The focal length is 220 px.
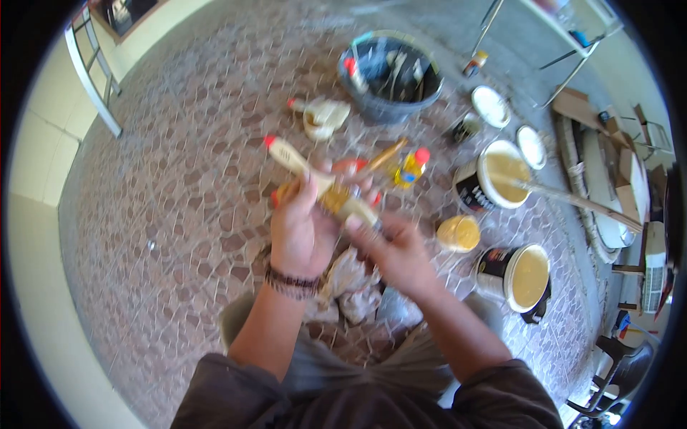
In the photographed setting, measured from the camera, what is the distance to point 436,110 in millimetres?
660

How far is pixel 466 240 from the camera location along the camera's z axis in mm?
550

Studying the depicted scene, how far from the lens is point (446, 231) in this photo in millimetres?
528

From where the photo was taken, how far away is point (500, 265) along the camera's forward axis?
48.0 centimetres

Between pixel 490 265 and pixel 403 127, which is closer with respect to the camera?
pixel 490 265

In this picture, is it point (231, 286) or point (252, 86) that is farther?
point (252, 86)

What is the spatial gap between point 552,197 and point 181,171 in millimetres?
1485

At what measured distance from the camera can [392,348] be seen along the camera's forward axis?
57.5 centimetres

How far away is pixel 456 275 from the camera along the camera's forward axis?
60.3 centimetres

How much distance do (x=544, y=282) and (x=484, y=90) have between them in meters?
0.73

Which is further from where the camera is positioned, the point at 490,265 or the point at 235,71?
the point at 235,71

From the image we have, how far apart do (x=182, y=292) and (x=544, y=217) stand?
140.8 centimetres

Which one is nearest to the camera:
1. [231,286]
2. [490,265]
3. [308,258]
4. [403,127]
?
[308,258]

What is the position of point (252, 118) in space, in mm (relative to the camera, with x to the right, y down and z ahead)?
(-324, -344, 664)

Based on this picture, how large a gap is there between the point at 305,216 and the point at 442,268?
536 millimetres

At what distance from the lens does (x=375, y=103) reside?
47.5cm

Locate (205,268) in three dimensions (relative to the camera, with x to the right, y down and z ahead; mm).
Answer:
(-457, 166, 600)

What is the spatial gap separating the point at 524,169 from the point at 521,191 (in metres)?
0.10

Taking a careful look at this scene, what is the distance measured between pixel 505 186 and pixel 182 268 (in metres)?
1.10

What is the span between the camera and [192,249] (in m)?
0.61

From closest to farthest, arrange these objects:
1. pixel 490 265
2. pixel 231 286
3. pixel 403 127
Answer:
pixel 490 265
pixel 231 286
pixel 403 127

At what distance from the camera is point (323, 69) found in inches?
27.12

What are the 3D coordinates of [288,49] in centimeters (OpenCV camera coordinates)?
(-24.3, -71.3, 71.4)
